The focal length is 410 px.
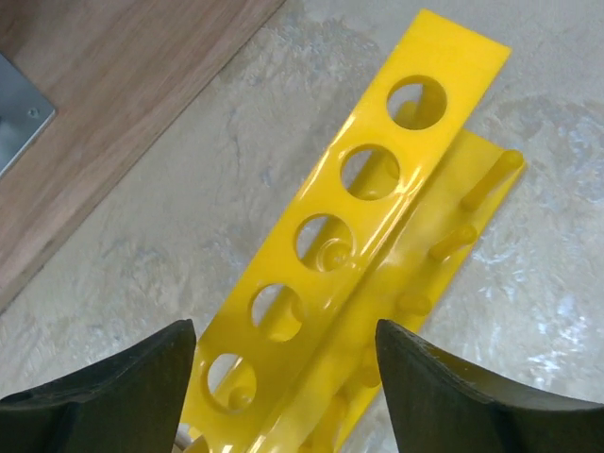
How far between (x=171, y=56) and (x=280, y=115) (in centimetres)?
8.5

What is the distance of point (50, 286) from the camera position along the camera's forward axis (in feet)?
0.894

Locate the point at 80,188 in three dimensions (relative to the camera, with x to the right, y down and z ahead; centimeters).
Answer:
(-14.7, -2.5, 26.7)

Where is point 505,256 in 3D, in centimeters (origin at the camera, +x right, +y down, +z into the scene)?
(11.1, 1.6, 22.7)

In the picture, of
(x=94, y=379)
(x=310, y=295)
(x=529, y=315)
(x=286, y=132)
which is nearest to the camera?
(x=94, y=379)

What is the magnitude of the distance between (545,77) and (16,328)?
1.222 feet

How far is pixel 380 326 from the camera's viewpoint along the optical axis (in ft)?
0.454

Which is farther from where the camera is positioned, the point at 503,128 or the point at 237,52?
the point at 237,52

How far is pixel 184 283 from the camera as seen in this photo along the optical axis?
256mm

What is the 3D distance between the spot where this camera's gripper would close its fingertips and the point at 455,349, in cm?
12.3

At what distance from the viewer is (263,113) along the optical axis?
0.266m

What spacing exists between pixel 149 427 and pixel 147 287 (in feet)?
0.573

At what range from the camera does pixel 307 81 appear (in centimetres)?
26.5

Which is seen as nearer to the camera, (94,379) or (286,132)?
(94,379)

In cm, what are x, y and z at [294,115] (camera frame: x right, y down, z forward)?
(-0.5, -7.1, 26.2)

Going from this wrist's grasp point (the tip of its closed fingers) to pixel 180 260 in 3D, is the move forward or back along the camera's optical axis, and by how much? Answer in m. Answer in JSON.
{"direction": "forward", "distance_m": 0.114}

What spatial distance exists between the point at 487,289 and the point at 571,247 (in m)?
0.049

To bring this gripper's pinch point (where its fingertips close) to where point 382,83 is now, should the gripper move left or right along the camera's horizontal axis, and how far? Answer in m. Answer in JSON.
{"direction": "right", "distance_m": 0.035}

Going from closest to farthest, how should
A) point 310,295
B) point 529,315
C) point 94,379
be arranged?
point 94,379, point 310,295, point 529,315

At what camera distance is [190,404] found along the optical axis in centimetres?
14.1

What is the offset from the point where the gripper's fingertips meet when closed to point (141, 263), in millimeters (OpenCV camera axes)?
(-98, -13, 118)

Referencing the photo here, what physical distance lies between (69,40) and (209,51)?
0.364ft

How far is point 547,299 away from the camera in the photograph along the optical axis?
0.722 ft

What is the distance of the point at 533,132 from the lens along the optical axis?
236 millimetres

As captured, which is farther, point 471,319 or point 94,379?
point 471,319

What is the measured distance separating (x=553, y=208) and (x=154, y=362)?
220mm

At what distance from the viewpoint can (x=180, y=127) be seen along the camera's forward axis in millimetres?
275
